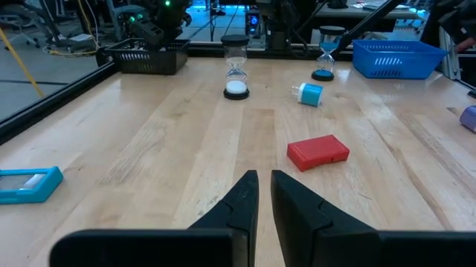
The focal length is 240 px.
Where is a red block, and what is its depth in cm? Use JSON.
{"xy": [313, 152], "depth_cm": 26.5}
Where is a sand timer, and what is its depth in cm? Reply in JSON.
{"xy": [235, 41], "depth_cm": 37.2}
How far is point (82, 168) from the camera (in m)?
0.27
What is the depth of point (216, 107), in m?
0.39
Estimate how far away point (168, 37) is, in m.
0.53
